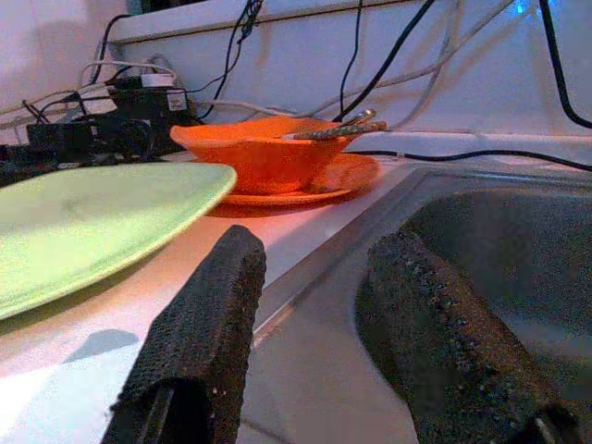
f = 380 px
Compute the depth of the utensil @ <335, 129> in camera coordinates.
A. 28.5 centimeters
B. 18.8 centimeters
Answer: A
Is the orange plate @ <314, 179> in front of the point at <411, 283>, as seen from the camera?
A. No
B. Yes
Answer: A
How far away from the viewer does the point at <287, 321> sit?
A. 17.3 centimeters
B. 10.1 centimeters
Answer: A
